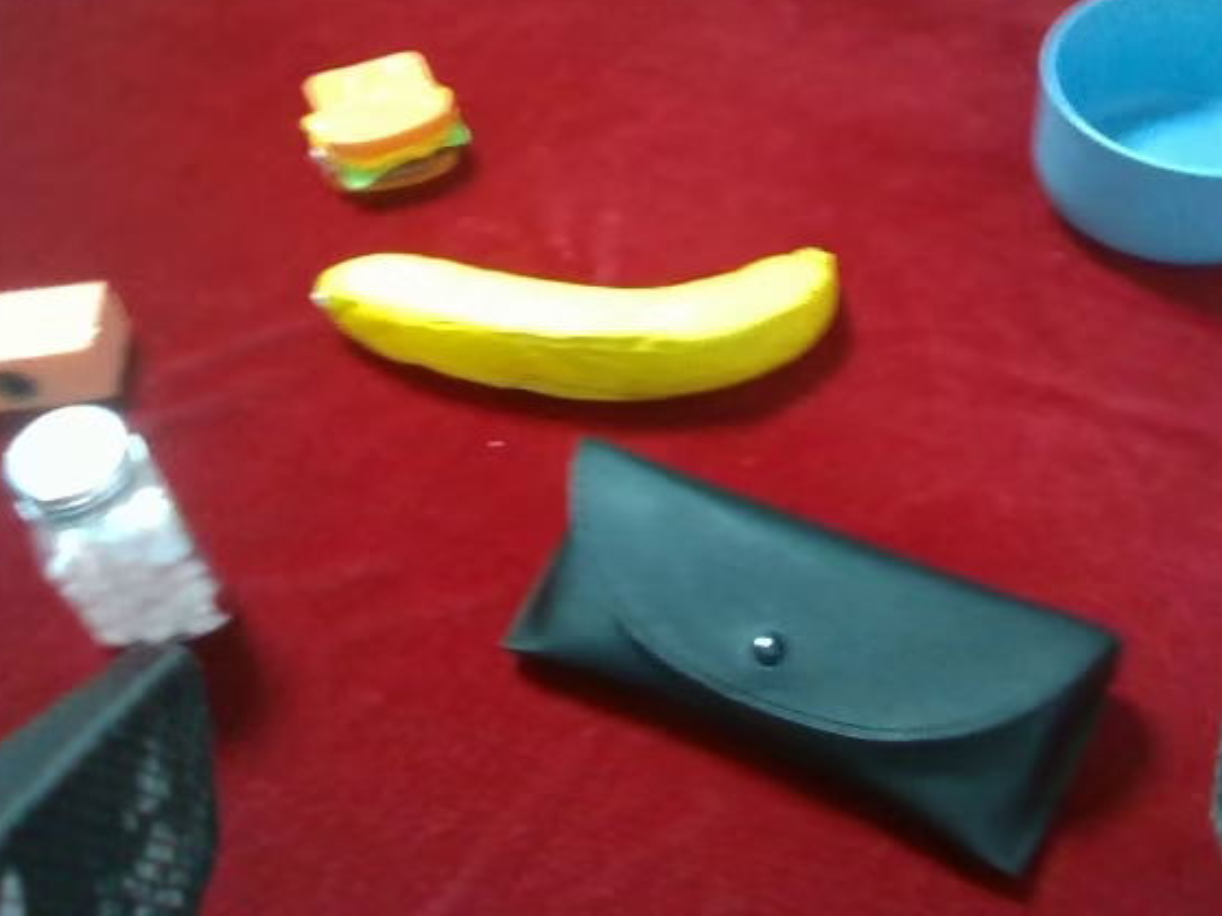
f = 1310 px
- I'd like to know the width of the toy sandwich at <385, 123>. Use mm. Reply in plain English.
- It's about 60mm across.
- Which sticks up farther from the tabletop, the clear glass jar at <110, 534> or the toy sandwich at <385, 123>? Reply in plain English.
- The clear glass jar is taller.
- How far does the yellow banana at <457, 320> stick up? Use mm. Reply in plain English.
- I'd say 35mm.
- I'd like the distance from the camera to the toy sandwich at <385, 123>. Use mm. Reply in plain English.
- Roughly 527mm from the viewpoint.
